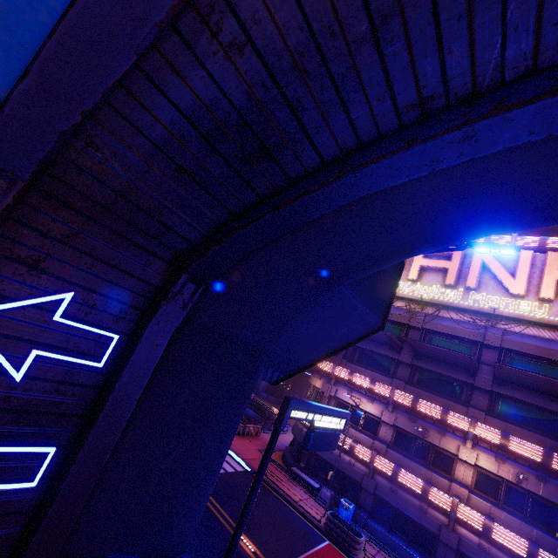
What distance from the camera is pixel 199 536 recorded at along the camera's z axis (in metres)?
12.4

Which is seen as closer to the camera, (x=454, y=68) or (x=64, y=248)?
(x=454, y=68)

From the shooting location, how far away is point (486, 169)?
3.47 m

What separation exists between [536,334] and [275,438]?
19361 millimetres

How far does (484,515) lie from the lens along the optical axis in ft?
52.5

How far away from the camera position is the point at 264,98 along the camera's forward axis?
7.99ft

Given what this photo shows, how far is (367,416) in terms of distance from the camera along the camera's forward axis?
884 inches

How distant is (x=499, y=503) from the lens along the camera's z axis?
16375 mm

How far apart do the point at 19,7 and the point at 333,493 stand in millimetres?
25664

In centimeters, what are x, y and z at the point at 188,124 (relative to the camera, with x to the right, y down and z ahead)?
(-84, -144, 259)

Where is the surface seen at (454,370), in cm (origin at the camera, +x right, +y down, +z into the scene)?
(1255, 651, 1994)

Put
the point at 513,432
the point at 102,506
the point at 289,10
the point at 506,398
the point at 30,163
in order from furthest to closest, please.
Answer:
the point at 506,398, the point at 513,432, the point at 102,506, the point at 30,163, the point at 289,10

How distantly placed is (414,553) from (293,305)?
21.7 m

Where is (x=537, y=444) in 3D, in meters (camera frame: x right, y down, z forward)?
(15.04, 9.61, 16.23)

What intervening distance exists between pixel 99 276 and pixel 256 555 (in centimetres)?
1578

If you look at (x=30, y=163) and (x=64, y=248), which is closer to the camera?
(x=30, y=163)

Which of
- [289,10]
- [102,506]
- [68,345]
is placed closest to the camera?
[289,10]

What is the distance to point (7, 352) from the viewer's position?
284cm

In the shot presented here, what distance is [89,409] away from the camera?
11.4ft

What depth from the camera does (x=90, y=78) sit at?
6.62ft

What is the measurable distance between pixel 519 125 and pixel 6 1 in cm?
396

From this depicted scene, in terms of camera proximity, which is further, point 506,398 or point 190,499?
point 506,398

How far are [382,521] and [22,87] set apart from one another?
2624cm
